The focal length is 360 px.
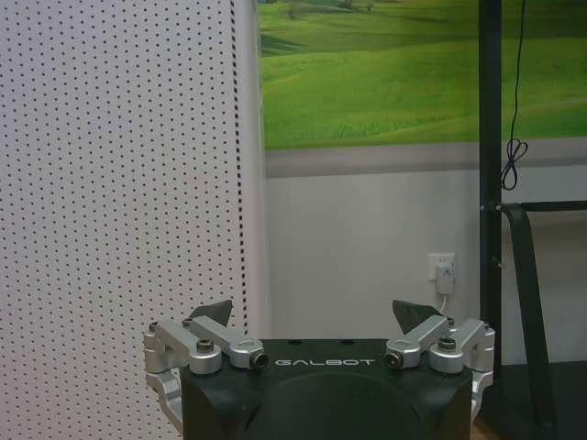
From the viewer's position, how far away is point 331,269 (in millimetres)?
1135

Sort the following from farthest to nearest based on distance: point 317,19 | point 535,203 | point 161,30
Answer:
point 317,19 > point 535,203 > point 161,30

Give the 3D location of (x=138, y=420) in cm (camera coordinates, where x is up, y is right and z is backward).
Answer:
(-33.5, -26.9, -61.7)

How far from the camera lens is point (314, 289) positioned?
1.140m

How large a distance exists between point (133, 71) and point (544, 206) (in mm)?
908

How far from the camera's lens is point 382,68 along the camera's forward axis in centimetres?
109.4

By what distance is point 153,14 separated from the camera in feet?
1.885

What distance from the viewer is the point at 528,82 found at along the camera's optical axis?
1.093 m

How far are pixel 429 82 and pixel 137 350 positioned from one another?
3.463 ft

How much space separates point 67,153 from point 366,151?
0.796m

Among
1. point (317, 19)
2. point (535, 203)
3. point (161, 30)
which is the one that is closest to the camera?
point (161, 30)

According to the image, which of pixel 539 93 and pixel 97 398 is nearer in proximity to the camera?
pixel 97 398

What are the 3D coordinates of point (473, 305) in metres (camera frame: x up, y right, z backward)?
(-0.254, 0.564, -1.140)

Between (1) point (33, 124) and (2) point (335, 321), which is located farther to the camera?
(2) point (335, 321)

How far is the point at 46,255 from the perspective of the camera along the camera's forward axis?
598mm

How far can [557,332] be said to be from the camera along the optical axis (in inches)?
44.94

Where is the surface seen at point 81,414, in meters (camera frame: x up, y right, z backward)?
(-0.326, -0.368, -0.617)

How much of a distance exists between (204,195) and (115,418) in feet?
1.361

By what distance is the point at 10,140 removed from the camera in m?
0.586

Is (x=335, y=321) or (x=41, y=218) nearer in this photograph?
(x=41, y=218)

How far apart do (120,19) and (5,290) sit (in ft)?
1.592

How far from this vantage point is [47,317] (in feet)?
1.985

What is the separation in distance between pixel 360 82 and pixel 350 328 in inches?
30.06
